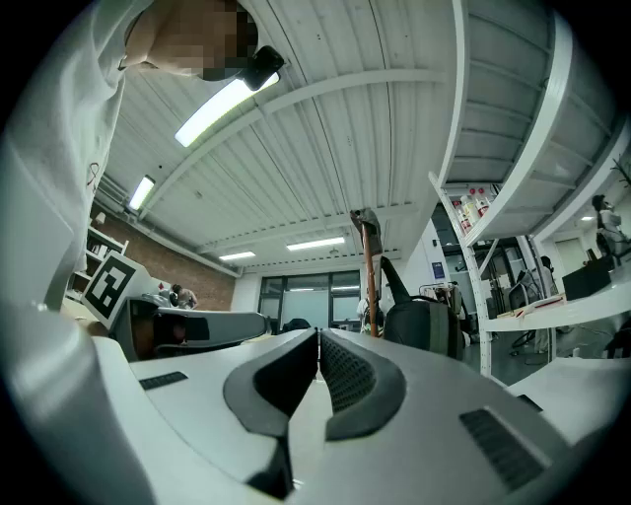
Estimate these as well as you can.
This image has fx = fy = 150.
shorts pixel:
Not in view.
pole (x, y):
(371, 281)
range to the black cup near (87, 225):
Not in frame.
the spot at (216, 138) depth estimate:
1.15 meters.
camera depth of the spot at (398, 238):
3.31 meters.
